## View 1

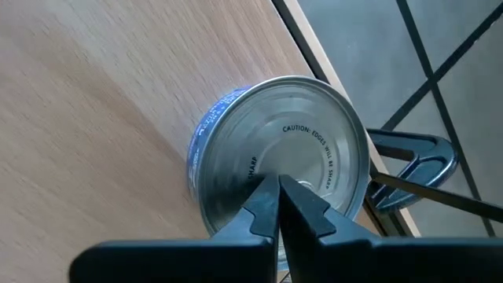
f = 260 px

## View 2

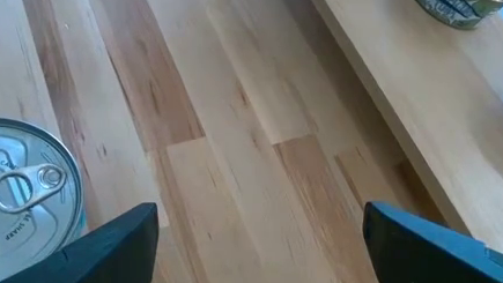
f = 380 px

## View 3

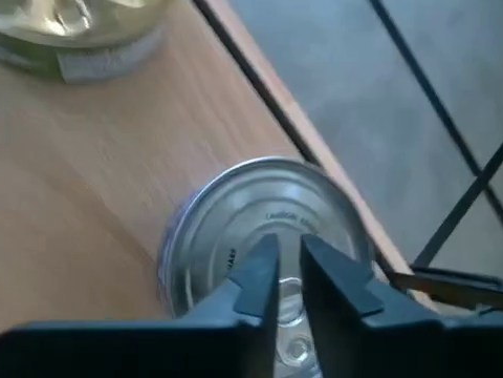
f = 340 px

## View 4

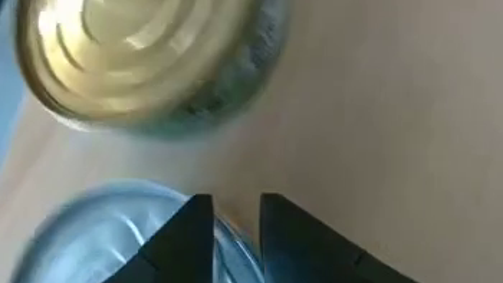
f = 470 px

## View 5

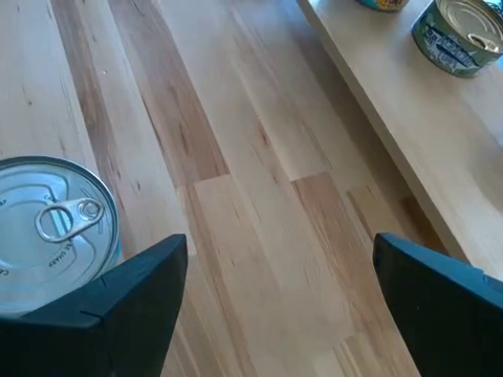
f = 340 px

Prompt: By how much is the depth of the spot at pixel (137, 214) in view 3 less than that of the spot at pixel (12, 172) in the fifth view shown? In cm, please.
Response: 4.1

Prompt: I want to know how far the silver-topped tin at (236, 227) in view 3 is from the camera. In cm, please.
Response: 12.1

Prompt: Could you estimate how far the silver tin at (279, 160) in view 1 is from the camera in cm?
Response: 10.5

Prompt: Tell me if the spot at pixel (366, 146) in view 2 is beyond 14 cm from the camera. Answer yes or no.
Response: Yes

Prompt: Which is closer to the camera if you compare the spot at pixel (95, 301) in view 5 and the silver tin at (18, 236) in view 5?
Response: spot at pixel (95, 301) in view 5

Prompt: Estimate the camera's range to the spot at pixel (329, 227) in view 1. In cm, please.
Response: 6.3

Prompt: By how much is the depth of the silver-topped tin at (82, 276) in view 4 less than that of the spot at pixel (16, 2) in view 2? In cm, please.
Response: 10.1

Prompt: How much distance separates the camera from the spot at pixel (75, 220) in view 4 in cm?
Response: 15.4

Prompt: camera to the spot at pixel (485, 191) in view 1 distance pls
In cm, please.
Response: 193.1

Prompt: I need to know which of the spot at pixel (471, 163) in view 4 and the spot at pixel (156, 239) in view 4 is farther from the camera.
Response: spot at pixel (471, 163) in view 4

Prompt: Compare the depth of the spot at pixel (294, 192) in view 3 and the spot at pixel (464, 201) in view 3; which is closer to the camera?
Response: spot at pixel (294, 192) in view 3

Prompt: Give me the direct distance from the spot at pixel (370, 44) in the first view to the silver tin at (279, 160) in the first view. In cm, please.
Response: 144.1

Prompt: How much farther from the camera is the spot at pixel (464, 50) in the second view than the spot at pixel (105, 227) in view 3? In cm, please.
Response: 19.1

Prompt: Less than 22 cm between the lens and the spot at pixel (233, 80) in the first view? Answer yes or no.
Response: Yes

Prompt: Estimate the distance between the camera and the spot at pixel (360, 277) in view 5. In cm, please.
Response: 24.9

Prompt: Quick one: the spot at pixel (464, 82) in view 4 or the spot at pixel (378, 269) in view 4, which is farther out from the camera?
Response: spot at pixel (464, 82) in view 4

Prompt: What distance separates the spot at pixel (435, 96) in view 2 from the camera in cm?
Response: 28.5

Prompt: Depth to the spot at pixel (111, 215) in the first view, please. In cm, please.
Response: 11.1

